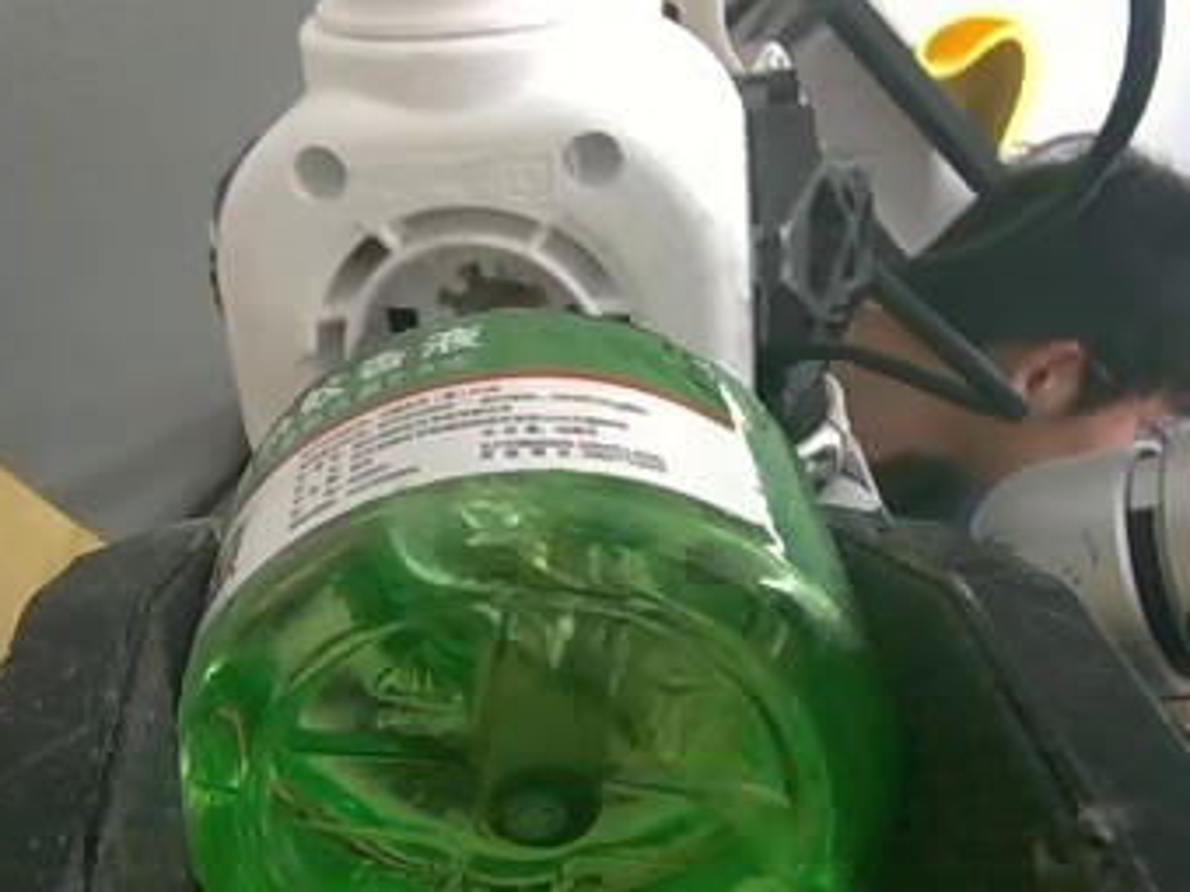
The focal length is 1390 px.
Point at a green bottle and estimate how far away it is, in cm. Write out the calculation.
Pixel: (540, 743)
Edges: (187, 675), (876, 675)
Size in pixels = 876 - 187 = 689 px
Real size ~ 4.0 cm
Distance from the camera = focal length * real size / size in pixels = 1390 * 4.0 / 689 = 8.1 cm
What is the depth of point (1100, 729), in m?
0.07
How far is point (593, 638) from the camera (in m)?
0.08
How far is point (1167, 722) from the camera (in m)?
0.07
